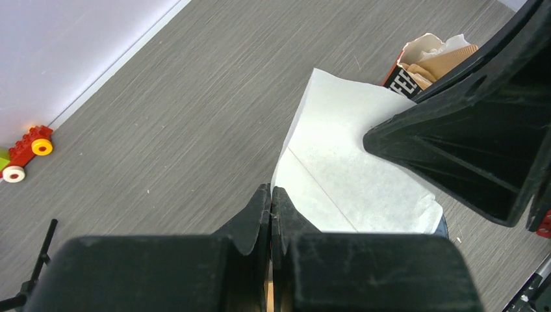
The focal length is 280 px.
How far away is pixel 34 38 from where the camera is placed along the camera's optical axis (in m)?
0.41

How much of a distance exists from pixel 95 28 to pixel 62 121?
6.97 inches

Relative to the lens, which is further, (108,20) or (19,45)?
(108,20)

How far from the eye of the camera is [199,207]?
0.45 m

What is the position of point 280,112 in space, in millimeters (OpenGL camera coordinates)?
(8, 75, -466)

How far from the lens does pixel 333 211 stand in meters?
0.17

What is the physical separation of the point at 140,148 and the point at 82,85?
0.574ft

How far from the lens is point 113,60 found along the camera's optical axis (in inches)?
20.32

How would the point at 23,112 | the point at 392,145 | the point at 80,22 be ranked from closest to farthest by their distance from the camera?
the point at 392,145 < the point at 80,22 < the point at 23,112

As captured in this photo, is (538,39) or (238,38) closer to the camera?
(538,39)

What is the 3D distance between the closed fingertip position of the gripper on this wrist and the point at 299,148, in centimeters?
2.9

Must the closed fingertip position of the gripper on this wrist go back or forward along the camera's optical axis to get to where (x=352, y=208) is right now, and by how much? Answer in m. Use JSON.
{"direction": "forward", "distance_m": 0.020}

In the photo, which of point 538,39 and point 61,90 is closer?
point 538,39

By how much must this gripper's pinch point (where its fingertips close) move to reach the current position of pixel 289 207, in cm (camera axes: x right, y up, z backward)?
(0.8, -0.1, 4.0)

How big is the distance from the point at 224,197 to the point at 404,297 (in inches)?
17.00

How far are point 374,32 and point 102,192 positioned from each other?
53.6 centimetres

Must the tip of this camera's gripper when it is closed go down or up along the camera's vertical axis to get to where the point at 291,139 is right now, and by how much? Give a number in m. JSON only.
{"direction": "up", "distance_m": 0.028}

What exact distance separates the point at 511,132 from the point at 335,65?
0.40m

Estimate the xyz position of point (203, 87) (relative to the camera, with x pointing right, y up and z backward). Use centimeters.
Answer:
(-12.5, 12.3, -48.9)

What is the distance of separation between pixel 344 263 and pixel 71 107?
0.62 metres

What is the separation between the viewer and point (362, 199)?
0.552 ft

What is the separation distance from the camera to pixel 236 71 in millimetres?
489

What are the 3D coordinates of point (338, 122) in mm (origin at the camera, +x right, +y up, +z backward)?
(35, 19, -154)

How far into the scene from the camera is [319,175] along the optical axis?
0.541ft

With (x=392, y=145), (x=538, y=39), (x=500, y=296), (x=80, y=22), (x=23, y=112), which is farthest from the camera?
(x=23, y=112)

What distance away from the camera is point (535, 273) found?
0.39 meters

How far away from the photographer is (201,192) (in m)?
0.45
